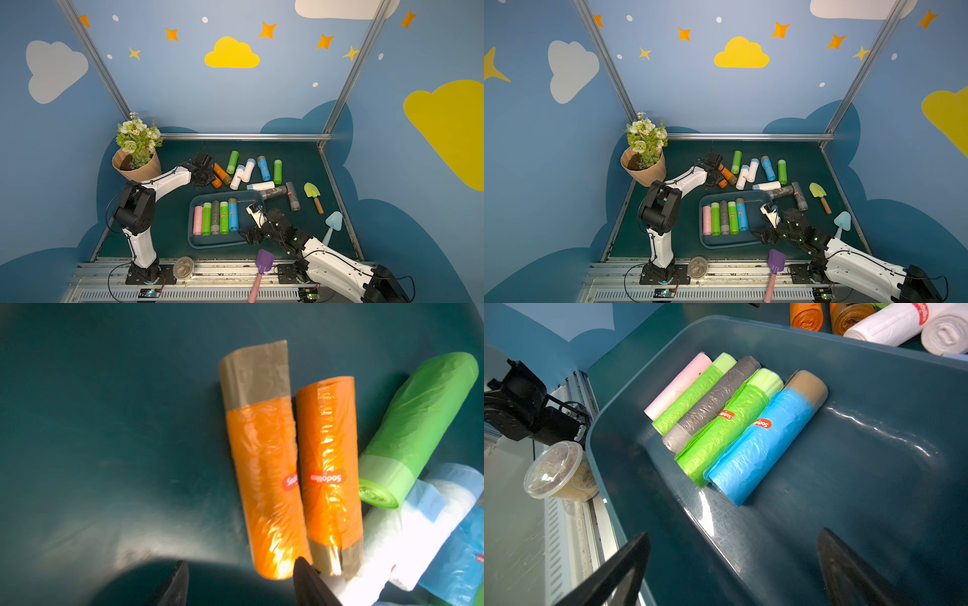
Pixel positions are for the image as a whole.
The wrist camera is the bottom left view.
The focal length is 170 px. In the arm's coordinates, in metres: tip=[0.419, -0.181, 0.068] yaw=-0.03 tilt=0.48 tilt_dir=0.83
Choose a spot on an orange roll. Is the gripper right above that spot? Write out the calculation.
Orange roll: pixel (327, 434)
Going straight down, the gripper lands at: (219, 521)
Gap right in the picture ≈ 0.068 m
Gap up in the picture ≈ 0.067 m
Picture right, in the arm's axes = (cos(yaw), sin(yaw)) = (cos(-0.03), sin(-0.03)) = (1.000, -0.030)
Picture up, in the arm's axes = (-sin(yaw), cos(yaw)) = (0.030, 1.000)
Move = gap right * picture right + gap up * picture up = 0.068 * (1.000, -0.030) + 0.067 * (0.030, 1.000) = (0.070, 0.065) m
Target = tip + move = (0.419, -0.181) + (0.070, 0.065) = (0.489, -0.116) m
Length of the move = sqrt(0.070^2 + 0.065^2) = 0.096 m
Lined up (within 0.02 m)? 0.096 >= 0.02, so no
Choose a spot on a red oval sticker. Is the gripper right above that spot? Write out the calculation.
Red oval sticker: pixel (326, 478)
Going straight down, the gripper lands at: (219, 521)
Gap right in the picture ≈ 0.070 m
Gap up in the picture ≈ 0.038 m
Picture right, in the arm's axes = (cos(yaw), sin(yaw)) = (cos(-0.03), sin(-0.03)) = (1.000, -0.030)
Picture up, in the arm's axes = (-sin(yaw), cos(yaw)) = (0.030, 1.000)
Move = gap right * picture right + gap up * picture up = 0.070 * (1.000, -0.030) + 0.038 * (0.030, 1.000) = (0.071, 0.036) m
Target = tip + move = (0.419, -0.181) + (0.071, 0.036) = (0.490, -0.145) m
Length of the move = sqrt(0.071^2 + 0.036^2) = 0.080 m
Lined up (within 0.02 m)? 0.080 >= 0.02, so no
